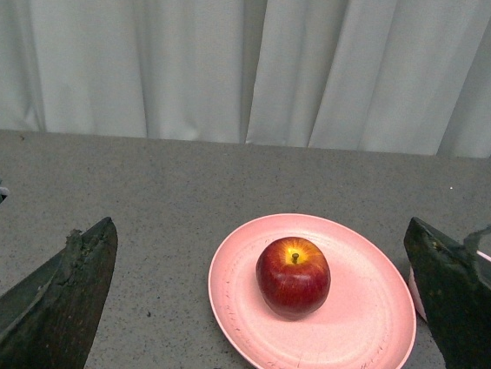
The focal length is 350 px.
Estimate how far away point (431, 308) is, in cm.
8.8
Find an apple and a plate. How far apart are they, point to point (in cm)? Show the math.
Apple: at (292, 269), depth ≈ 34.8 cm
Plate: at (361, 329), depth ≈ 37.1 cm
Gap in the image plane ≈ 10.8 cm
Depth gap = 37.1 − 34.8 = 2.3 cm
Straight-line distance = √(gap in the image plane² + depth gap²) = √(10.8² + 2.3²) = 11.0 cm
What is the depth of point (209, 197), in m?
0.558
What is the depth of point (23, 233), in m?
0.474
